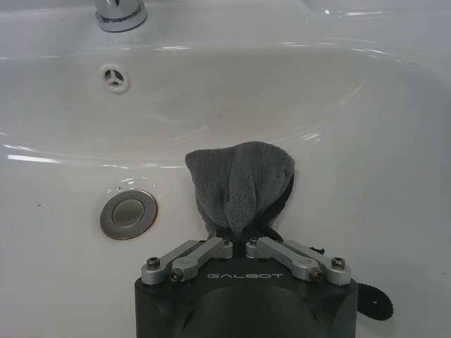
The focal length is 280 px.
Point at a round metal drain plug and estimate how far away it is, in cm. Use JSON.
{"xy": [128, 213], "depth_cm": 28.6}
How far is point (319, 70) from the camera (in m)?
0.23
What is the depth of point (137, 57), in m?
0.25
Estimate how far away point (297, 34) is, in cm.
24.2
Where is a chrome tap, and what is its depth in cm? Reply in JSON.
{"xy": [119, 12], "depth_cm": 26.0}
